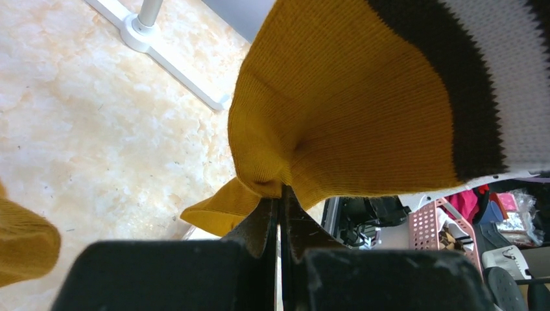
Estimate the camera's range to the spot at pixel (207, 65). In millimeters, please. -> Approximately 551 millimeters.
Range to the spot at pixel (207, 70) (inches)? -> Approximately 21.5 inches.
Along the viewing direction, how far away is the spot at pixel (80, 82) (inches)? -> Approximately 15.2 inches.
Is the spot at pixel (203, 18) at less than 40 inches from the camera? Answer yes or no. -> Yes.
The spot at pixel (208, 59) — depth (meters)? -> Approximately 0.559 meters.
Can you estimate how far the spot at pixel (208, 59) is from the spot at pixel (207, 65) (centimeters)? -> Approximately 1.6 centimeters.
